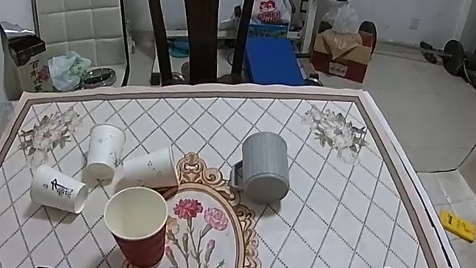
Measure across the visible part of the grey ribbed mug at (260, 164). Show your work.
Actual span ≈ 13.2 cm
Edge pixels: (260, 131), (260, 206)
Apparent span = 206 - 131 = 75 px
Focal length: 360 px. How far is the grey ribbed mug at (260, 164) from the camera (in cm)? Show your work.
Distance from the camera = focal length · actual span / apparent span = 360 · 13.2 / 75 = 63.4 cm
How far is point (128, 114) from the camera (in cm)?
80.5
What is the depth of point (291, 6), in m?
2.370
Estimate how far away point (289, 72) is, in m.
1.906
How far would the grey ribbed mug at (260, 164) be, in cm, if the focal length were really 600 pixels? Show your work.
Distance from the camera = focal length · actual span / apparent span = 600 · 13.2 / 75 = 105.6 cm
